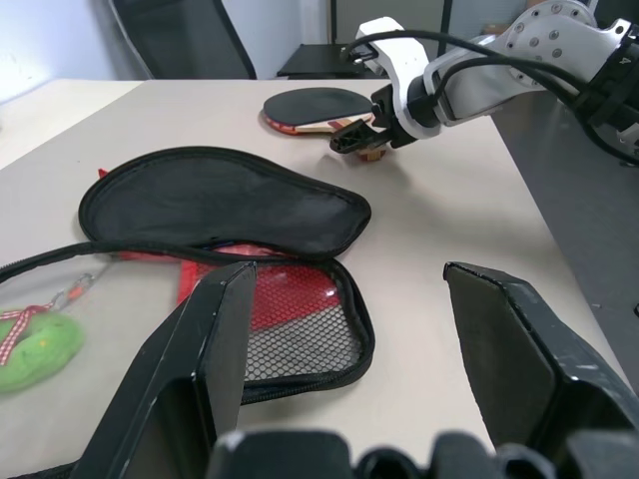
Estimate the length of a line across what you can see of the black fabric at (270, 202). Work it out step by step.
Real size ≈ 27.2 cm
Opposite edges: (91, 188), (369, 211)
Apparent size = √((369 - 91)² + (211 - 188)²) = 279 px
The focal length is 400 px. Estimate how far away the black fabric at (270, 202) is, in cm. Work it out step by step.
Depth = focal length · real size / apparent size = 400 · 27.2 / 279 = 39.0 cm
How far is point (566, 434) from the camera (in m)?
0.063
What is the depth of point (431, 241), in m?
0.320
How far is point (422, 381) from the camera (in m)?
0.220
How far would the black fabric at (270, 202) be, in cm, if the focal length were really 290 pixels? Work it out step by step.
Depth = focal length · real size / apparent size = 290 · 27.2 / 279 = 28.3 cm
